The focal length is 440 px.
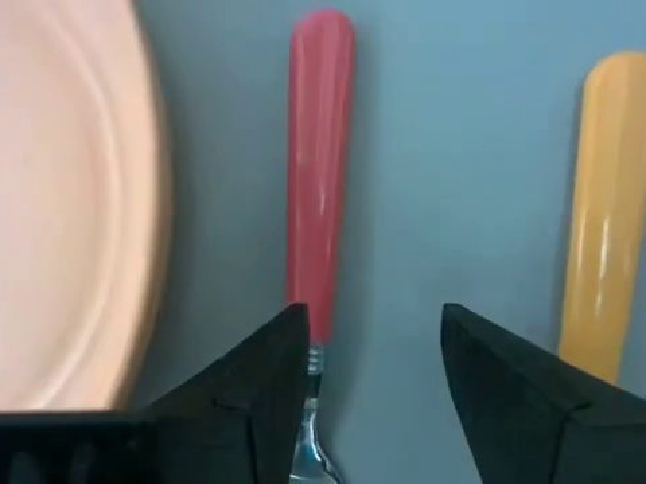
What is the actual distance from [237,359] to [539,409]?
0.048 m

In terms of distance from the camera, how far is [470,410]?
0.281ft

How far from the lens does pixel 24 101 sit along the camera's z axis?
0.160 metres

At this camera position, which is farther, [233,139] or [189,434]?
[233,139]

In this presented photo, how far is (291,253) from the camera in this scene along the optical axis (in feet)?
0.436

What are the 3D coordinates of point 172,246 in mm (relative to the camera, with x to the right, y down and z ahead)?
(-51, 2, 150)

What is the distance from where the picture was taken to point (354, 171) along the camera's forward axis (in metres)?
0.140

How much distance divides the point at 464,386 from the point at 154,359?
10.8 cm

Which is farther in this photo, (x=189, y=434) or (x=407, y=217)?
(x=407, y=217)

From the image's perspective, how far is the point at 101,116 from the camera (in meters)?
0.140

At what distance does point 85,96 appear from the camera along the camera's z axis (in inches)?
5.71

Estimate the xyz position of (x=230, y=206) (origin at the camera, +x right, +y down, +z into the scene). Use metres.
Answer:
(-0.031, -0.012, 0.148)

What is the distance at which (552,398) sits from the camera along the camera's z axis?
0.060 m

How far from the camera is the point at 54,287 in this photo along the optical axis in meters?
0.154

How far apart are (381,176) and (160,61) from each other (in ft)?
0.291

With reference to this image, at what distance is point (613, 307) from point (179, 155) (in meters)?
0.141

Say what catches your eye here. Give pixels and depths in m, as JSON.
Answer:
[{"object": "spoon", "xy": [613, 214], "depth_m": 0.115}, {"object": "fork", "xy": [320, 175], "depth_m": 0.131}]
